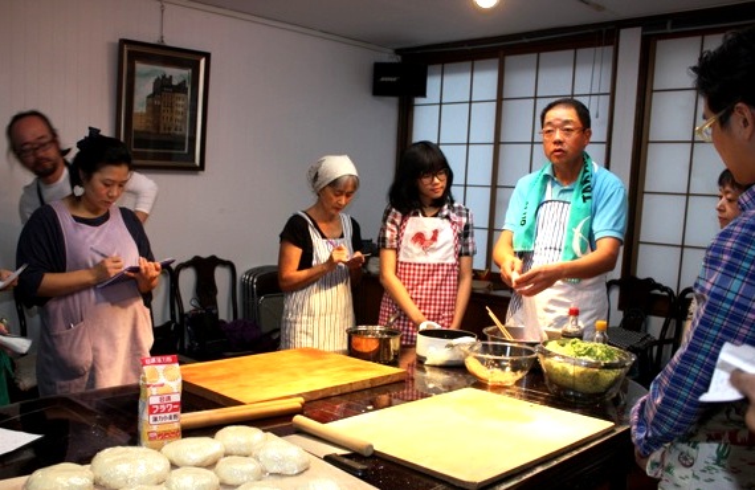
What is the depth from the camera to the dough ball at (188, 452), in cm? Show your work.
Opposite edges: (160, 450), (225, 450)
Actual size parallel to the image plane ≈ 11.3 cm
Apparent size = 225 - 160 = 65 px
Focal length ≈ 670 px
Depth = focal length · actual size / apparent size = 670 · 11.3 / 65 = 116.5 cm
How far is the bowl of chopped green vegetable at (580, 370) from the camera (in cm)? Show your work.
Opposite edges: (536, 347), (632, 365)
Actual size parallel to the image plane ≈ 24.2 cm
Apparent size = √((632 - 536)² + (365 - 347)²) = 98 px
Depth = focal length · actual size / apparent size = 670 · 24.2 / 98 = 165.4 cm
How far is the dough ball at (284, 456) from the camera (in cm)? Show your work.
Opposite edges: (257, 446), (306, 470)
Actual size parallel to the image plane ≈ 9.5 cm
Apparent size = √((306 - 257)² + (470 - 446)²) = 55 px
Depth = focal length · actual size / apparent size = 670 · 9.5 / 55 = 115.7 cm
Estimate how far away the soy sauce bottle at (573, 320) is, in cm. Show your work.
Opposite edges: (573, 306), (573, 338)
Actual size parallel to the image plane ≈ 9.4 cm
Apparent size = 338 - 306 = 32 px
Depth = focal length · actual size / apparent size = 670 · 9.4 / 32 = 196.8 cm
